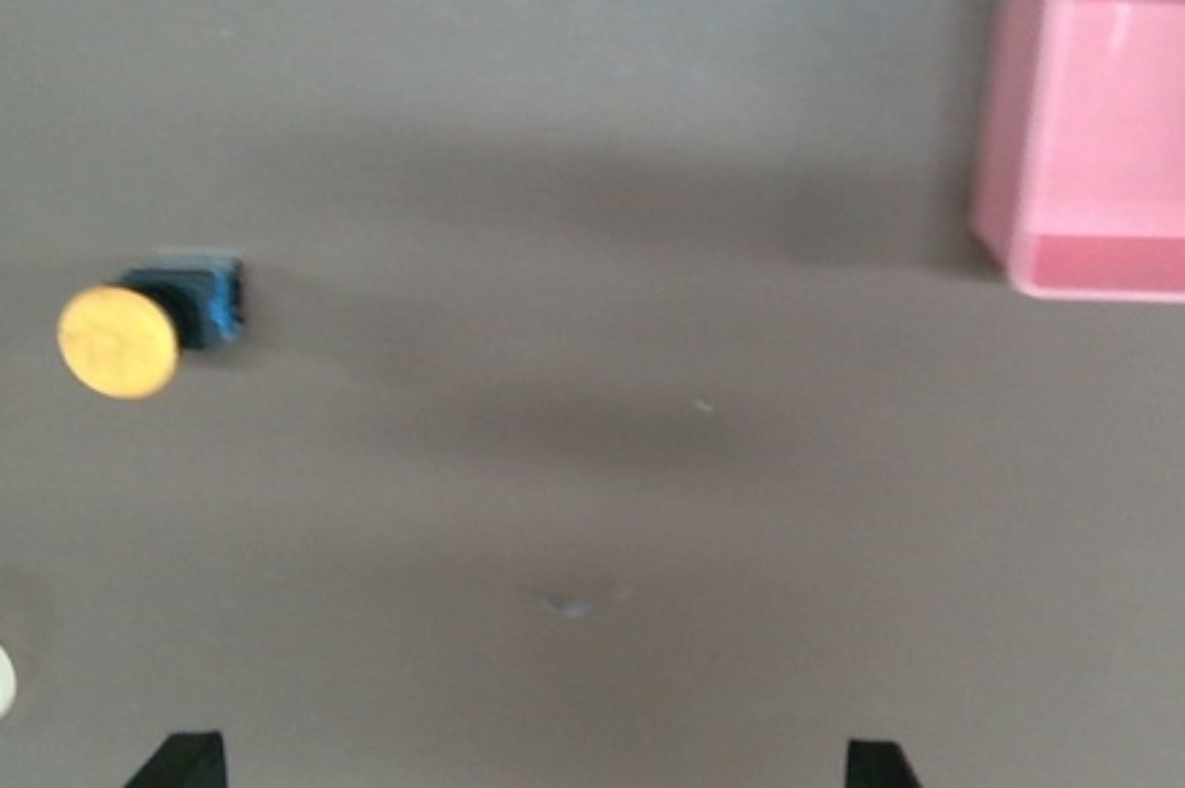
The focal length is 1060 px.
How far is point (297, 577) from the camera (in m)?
0.469
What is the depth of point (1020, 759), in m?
0.500
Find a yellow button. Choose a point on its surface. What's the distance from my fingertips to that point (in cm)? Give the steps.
Where the fingertips would meet: pixel (546, 767), depth ≈ 16.4 cm
Yellow button: pixel (115, 332), depth ≈ 35.3 cm
Forward = object depth − fingertip depth = 35.3 − 16.4 = 18.9 cm
Right of the fingertips ≈ -15.8 cm
Down from the fingertips ≈ -7.7 cm
Total distance = √(forward² + right² + down²) = √(18.9² + (-15.8)² + (-7.7)²) = 25.8 cm
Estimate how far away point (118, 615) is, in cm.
47.4
